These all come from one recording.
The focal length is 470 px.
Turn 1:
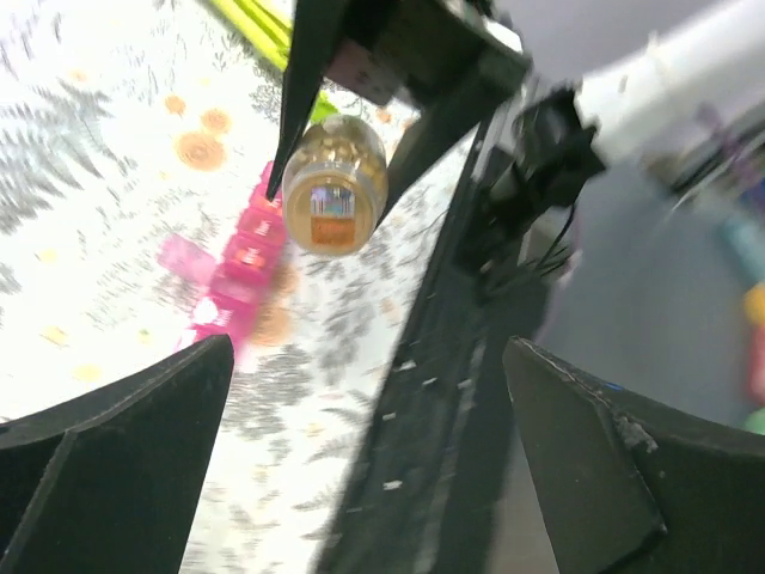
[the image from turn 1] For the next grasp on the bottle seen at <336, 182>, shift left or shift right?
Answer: left
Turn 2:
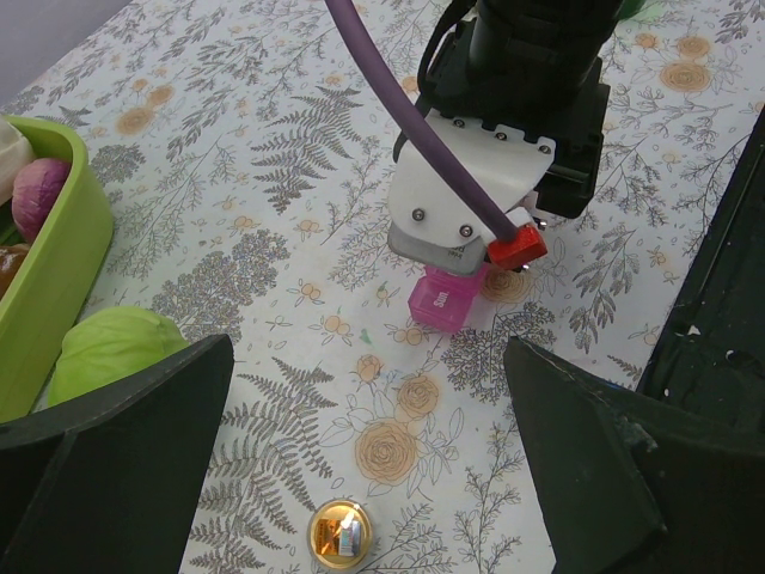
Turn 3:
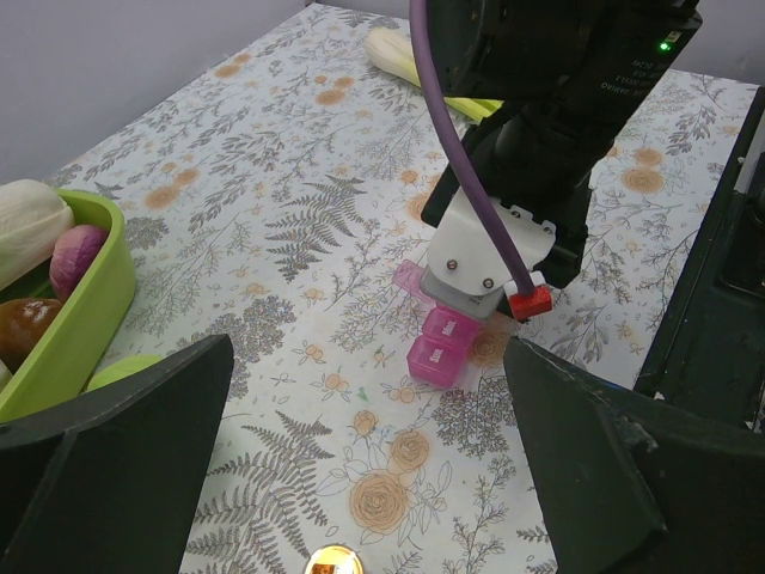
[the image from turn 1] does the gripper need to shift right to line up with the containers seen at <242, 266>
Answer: Nope
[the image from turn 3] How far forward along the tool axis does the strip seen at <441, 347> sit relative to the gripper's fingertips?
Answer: 11.5 centimeters in the pointing direction.
